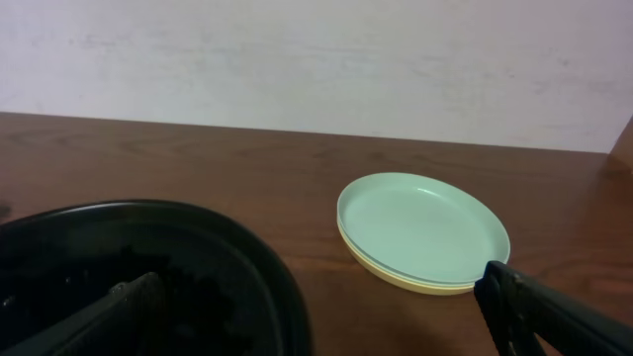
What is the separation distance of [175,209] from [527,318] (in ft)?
1.160

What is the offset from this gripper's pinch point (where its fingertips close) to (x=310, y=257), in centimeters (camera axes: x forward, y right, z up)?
(24.1, -0.4, -5.0)

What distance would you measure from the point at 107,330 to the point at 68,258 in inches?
12.06

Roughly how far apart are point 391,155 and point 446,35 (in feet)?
0.735

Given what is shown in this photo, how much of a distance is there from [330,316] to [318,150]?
1.076 ft

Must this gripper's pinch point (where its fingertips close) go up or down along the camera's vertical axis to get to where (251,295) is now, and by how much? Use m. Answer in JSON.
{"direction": "down", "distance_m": 0.071}

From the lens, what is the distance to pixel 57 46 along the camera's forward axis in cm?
55.0

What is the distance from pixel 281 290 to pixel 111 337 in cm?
22.3

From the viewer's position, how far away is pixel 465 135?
0.631 metres

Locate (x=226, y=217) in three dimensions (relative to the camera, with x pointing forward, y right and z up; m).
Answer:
(0.354, -0.096, -0.045)

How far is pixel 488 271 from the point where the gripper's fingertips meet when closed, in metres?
0.051

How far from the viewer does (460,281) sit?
29.3 centimetres

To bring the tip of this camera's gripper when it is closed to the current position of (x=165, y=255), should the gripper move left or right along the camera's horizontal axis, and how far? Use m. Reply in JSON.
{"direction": "left", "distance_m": 0.147}

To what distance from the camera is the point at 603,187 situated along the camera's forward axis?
514mm

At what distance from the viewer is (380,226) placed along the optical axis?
377mm

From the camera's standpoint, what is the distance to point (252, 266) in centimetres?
31.1

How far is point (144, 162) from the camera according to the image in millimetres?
484

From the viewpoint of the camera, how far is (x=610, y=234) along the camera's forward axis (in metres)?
0.404

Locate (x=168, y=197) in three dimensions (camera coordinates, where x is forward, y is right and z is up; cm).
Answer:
(41.3, -18.7, -2.7)

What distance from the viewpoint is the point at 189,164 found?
487mm

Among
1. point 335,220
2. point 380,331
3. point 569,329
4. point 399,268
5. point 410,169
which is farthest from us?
point 410,169

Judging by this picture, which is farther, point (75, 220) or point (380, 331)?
point (75, 220)

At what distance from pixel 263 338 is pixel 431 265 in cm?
18.4

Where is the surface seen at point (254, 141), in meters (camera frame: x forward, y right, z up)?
(0.573, -0.105, 0.062)

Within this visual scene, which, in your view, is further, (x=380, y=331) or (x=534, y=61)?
(x=534, y=61)

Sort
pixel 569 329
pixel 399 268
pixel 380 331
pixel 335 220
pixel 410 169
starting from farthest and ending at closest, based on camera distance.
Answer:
pixel 410 169 → pixel 335 220 → pixel 399 268 → pixel 380 331 → pixel 569 329

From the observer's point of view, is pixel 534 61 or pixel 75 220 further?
pixel 534 61
